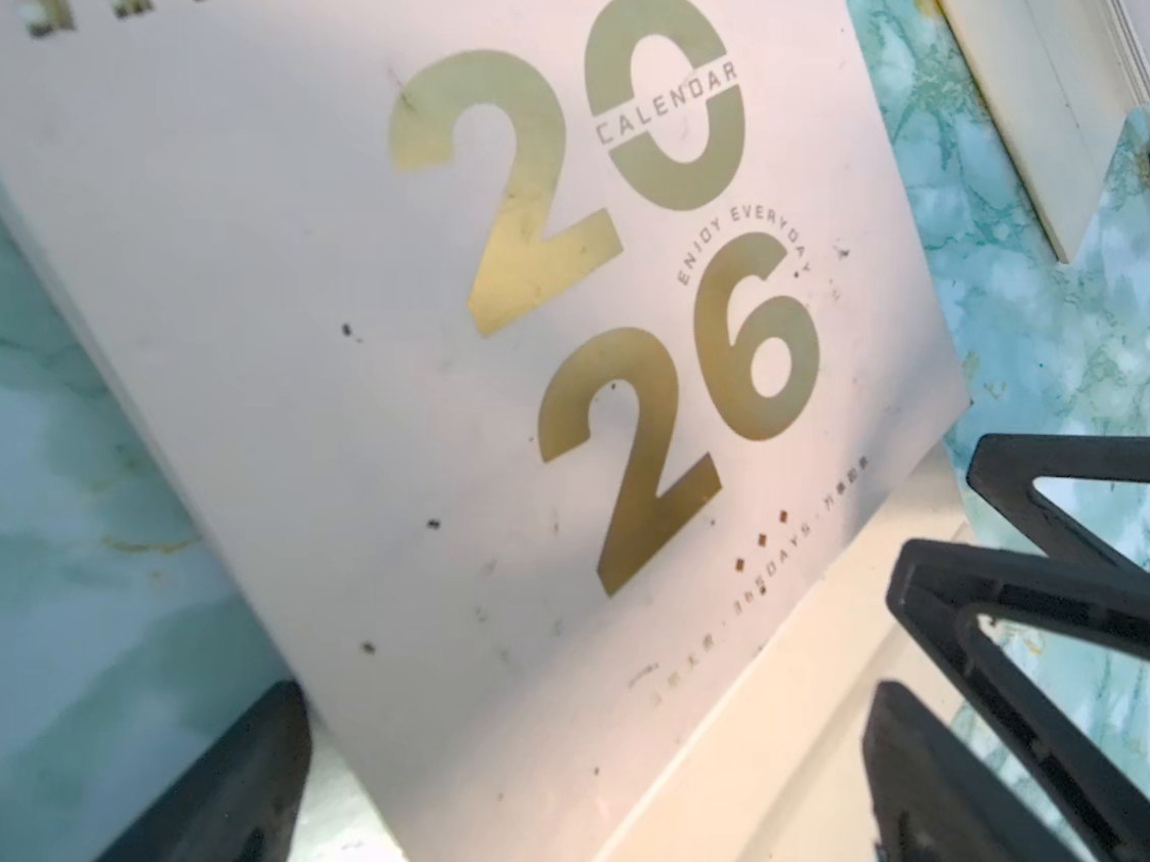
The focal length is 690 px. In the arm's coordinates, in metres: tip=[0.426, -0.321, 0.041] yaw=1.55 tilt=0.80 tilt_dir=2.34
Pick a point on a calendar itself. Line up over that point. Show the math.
Calendar itself: at (433, 160)
Going straight down, the gripper lands at: (524, 686)
Gap right in the picture ≈ -0.016 m
Gap up in the picture ≈ 0.075 m
Picture right, in the arm's axes = (cos(yaw), sin(yaw)) = (cos(1.55), sin(1.55)) = (0.021, 1.000)
Picture up, in the arm's axes = (-sin(yaw), cos(yaw)) = (-1.000, 0.021)
Move = gap right × picture right + gap up × picture up = -0.016 × (0.021, 1.000) + 0.075 × (-1.000, 0.021) = (-0.075, -0.014) m
Goal = tip + move = (0.426, -0.321) + (-0.075, -0.014) = (0.351, -0.335) m
Length of the move = √((-0.075)² + (-0.014)²) = 0.076 m
Lined up before the move (within 0.02 m)? 0.076 ≥ 0.02, so no
